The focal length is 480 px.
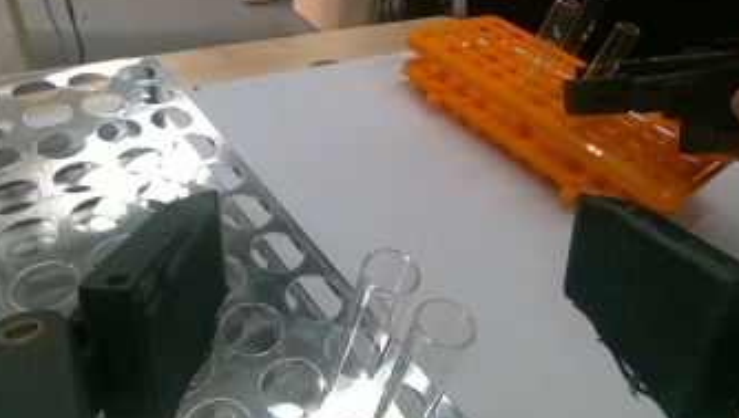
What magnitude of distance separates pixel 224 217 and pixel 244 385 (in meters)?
0.07

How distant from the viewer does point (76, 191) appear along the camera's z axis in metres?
0.17

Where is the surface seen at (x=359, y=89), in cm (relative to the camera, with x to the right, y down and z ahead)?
(-0.9, -10.5, 42.2)

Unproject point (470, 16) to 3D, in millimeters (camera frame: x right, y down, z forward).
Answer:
(314, -602, 1522)

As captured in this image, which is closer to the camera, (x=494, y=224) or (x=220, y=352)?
(x=220, y=352)

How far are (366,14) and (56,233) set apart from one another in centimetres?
185.9

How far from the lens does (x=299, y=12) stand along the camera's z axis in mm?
2321

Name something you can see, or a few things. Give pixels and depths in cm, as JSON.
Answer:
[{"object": "metal tube rack", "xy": [45, 171], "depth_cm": 18.0}]

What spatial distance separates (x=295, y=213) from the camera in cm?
29.4

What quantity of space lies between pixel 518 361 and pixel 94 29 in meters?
2.12

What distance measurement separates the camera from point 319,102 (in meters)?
0.39

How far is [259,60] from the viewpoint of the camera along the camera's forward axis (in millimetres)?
471

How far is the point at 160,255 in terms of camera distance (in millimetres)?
71

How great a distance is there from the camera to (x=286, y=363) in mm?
141

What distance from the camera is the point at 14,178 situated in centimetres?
17.5

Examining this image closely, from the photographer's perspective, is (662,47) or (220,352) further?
(662,47)

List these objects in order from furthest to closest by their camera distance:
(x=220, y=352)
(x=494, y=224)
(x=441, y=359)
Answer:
(x=494, y=224) → (x=220, y=352) → (x=441, y=359)
